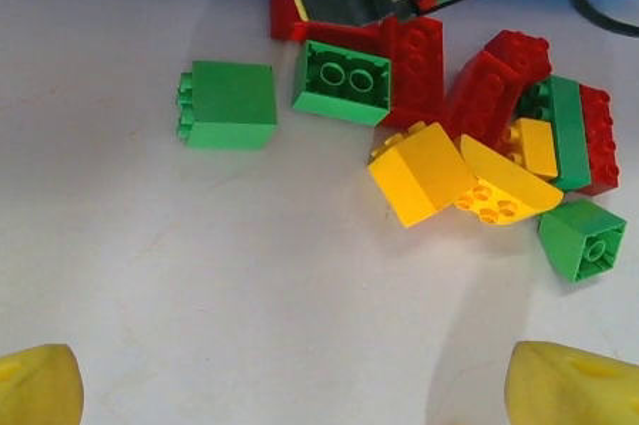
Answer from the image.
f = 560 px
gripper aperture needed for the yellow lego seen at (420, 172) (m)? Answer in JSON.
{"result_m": 0.042}
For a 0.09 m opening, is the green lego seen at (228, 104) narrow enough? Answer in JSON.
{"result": true}
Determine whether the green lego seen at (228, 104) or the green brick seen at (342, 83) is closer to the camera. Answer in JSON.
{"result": "green lego"}
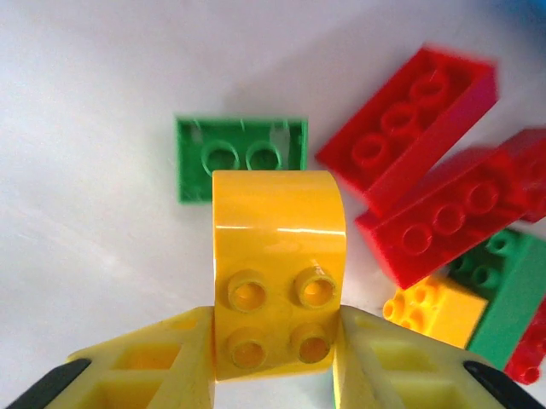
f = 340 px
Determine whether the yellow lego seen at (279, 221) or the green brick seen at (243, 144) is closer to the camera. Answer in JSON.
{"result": "yellow lego"}
